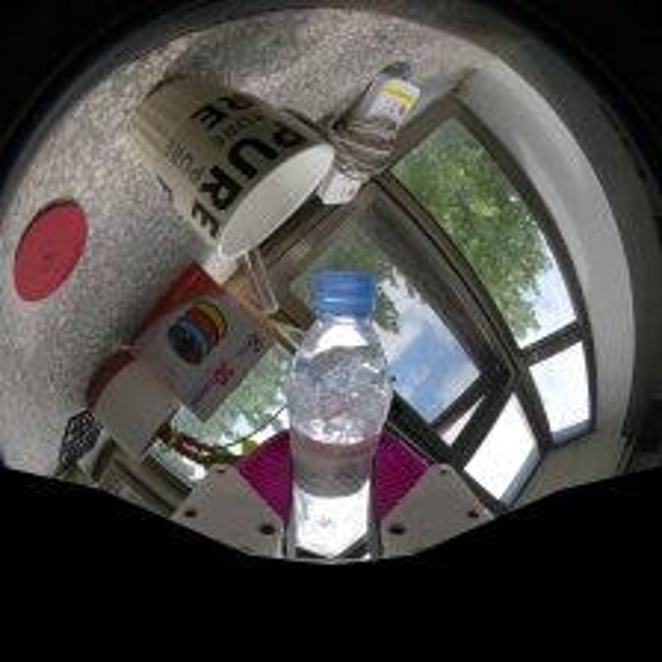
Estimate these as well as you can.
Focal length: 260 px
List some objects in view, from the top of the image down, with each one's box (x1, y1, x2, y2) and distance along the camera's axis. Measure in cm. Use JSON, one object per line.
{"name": "white PURE cup", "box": [130, 77, 334, 260], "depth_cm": 8.8}
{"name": "3D printer filament box", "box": [133, 263, 275, 423], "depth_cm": 40.6}

